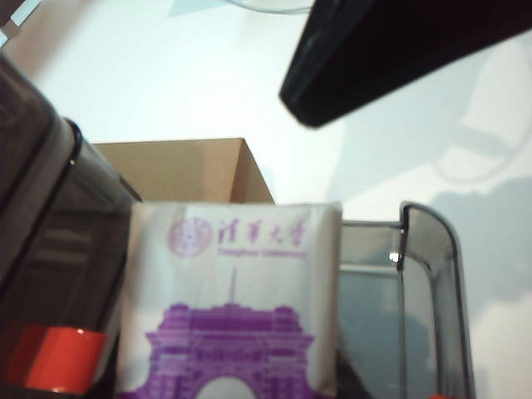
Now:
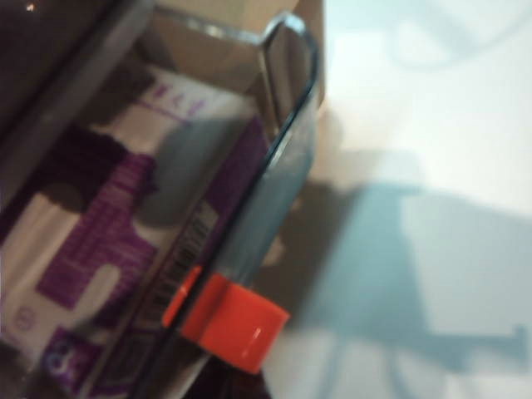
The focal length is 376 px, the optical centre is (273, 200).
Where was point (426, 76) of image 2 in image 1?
[344, 170]
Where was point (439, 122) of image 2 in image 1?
[365, 200]
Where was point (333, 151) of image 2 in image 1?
hidden
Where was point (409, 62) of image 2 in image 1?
[328, 164]
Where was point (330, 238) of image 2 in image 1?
hidden
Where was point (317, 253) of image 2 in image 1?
hidden
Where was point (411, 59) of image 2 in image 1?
[329, 162]
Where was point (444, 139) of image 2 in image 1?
[373, 211]
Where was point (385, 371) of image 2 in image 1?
out of view
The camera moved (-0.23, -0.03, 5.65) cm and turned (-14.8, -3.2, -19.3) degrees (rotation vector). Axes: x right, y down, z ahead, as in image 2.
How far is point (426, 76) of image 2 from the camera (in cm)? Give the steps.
Match in image 1: (344, 170)
Lens distortion: small
With the camera's turn undone = (344, 170) rotated by (14.8, 3.2, 19.3) degrees = (393, 100)
Shift in x = 393 - 426 = -33 px
Pixels from centre = 393 - 273 = 120 px
Depth = (focal length * move right - pixels from centre * move ahead) / shift = (376 * (-0.23) - 120 * 5.65) / (-33) = (-86.48 - 678) / (-33) = -764.48 / (-33) = 23.2 cm
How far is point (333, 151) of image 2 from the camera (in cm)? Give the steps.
Match in image 1: hidden, so can't triangulate
Estimated depth: about 22.6 cm
